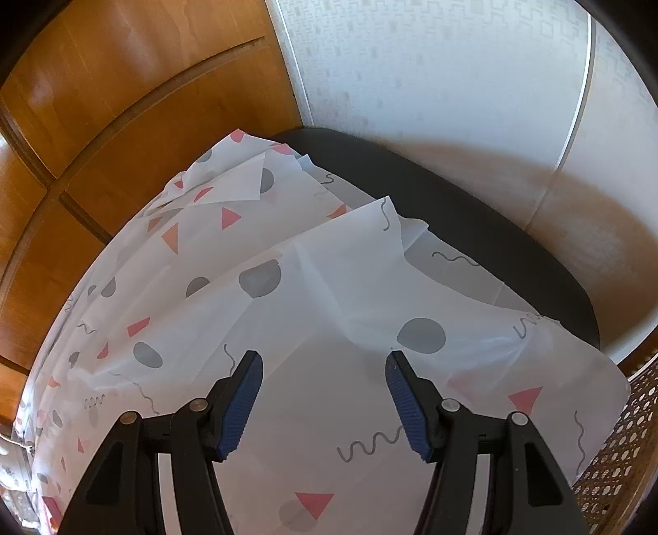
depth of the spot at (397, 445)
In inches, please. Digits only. 5.7
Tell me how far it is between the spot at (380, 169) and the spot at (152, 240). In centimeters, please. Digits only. 28.2
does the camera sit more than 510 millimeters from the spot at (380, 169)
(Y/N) N
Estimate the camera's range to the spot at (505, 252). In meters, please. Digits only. 0.198
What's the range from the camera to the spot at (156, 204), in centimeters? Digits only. 28.8
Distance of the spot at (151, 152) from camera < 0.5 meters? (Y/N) Y
